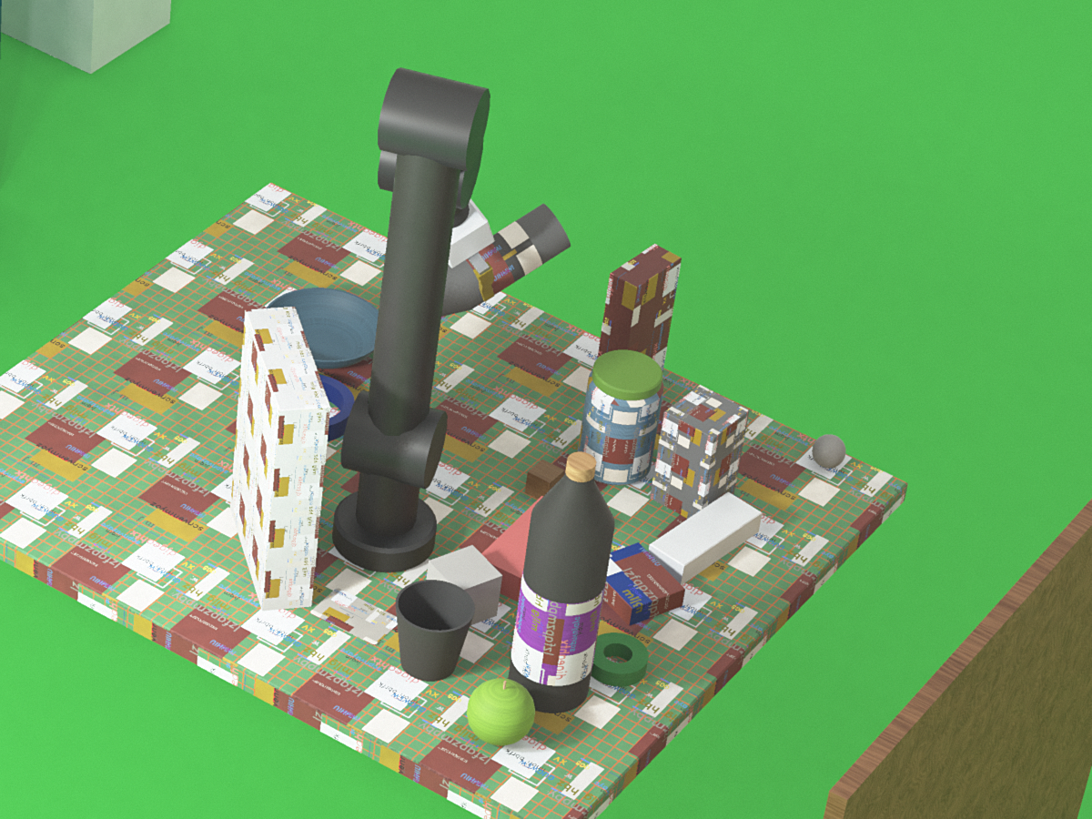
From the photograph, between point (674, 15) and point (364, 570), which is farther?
point (674, 15)

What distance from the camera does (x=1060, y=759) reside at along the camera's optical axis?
4.253 meters

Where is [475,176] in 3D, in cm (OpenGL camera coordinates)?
(-7.8, 25.8, -410.4)

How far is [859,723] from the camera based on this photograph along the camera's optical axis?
17.298 feet

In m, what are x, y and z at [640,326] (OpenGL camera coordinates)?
(0.110, 0.097, -4.329)

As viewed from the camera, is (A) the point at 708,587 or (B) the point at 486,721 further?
(A) the point at 708,587

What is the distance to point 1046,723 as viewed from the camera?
13.506 feet

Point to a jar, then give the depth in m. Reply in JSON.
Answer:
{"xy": [621, 416], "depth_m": 4.208}

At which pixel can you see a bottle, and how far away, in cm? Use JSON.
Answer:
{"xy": [507, 258], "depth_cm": 427.9}

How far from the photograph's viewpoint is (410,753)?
3883 mm

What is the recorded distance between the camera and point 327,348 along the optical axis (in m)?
4.417

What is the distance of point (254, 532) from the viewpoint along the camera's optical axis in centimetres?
404.3

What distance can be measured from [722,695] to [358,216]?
4.095 ft

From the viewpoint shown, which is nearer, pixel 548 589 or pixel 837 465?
pixel 548 589

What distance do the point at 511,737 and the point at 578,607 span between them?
0.504 ft

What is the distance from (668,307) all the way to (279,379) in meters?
0.632

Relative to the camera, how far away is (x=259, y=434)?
3973mm

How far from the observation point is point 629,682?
4.001m

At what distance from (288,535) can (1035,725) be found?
0.848 metres
